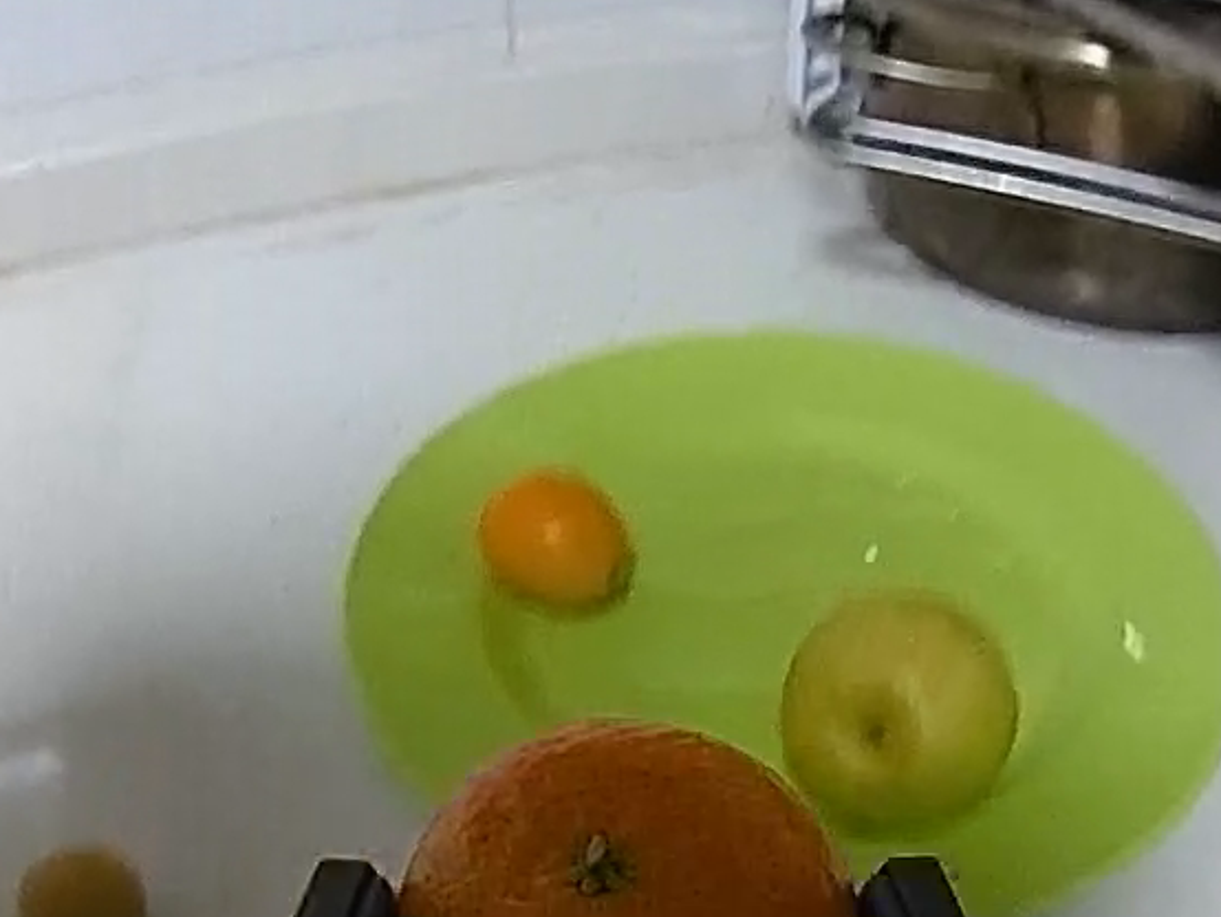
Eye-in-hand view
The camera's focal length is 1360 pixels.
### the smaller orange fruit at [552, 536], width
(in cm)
3.7 cm

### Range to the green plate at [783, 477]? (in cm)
38.7 cm

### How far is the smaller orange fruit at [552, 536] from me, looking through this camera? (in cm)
32.9 cm

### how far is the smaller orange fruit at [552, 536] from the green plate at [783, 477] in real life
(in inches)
3.4 in

